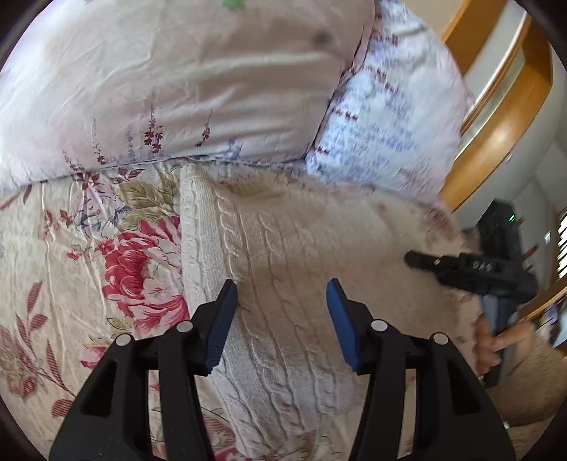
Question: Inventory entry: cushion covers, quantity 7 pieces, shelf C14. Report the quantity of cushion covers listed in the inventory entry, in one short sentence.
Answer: The entry lists 7 pieces.

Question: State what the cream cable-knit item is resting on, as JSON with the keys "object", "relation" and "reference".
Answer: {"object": "cream cable-knit item", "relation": "on", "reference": "floral fabric"}

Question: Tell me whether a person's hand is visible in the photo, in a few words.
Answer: Yes, a hand is visible.

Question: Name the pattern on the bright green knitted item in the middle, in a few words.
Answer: It's cream, not green, with a cable-knit pattern.

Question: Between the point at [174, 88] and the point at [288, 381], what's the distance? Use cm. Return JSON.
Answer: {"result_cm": 23.7}

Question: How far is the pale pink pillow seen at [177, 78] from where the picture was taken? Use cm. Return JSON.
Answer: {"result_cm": 13.5}

